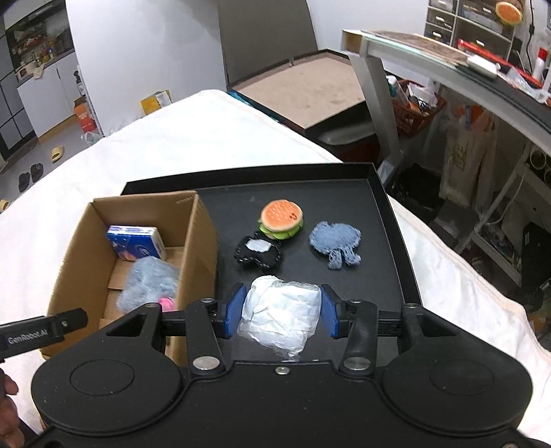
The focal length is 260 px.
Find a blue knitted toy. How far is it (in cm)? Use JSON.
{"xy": [333, 240], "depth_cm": 30.8}
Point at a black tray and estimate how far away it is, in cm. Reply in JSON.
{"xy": [347, 193], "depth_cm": 37.7}
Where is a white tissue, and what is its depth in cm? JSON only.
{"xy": [280, 315], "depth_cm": 11.8}
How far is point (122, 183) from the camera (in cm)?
43.0
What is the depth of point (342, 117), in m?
0.524
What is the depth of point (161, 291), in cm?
20.2
